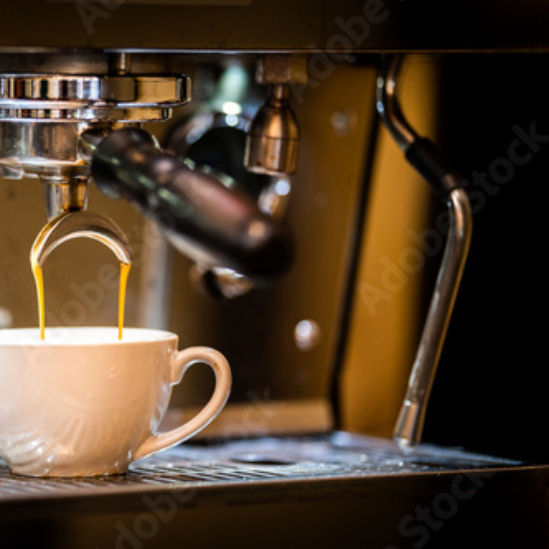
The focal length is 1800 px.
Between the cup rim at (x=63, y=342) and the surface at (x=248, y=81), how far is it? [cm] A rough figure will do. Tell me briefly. approx 16 centimetres
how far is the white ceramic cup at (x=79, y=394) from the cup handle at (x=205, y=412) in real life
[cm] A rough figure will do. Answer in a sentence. It comes to 6 centimetres.
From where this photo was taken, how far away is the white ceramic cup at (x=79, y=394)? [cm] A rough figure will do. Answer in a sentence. It's about 69 centimetres away.
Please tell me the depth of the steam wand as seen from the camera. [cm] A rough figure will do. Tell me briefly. Somewhere near 74 centimetres.
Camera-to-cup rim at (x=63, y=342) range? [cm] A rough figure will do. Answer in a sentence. It's 75 centimetres away.
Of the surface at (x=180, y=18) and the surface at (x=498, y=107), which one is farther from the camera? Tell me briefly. Looks like the surface at (x=498, y=107).
